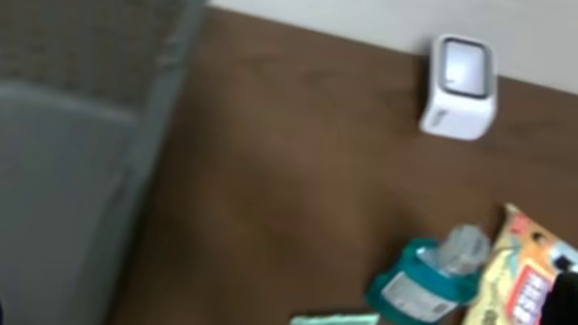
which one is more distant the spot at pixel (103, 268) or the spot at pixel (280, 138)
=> the spot at pixel (280, 138)
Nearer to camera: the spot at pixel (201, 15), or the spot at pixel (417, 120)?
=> the spot at pixel (201, 15)
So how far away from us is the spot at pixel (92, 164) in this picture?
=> 0.591 m
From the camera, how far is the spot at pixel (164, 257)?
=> 0.566 m
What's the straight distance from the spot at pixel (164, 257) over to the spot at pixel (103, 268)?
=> 0.282 m
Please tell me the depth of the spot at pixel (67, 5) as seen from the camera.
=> 0.514 m
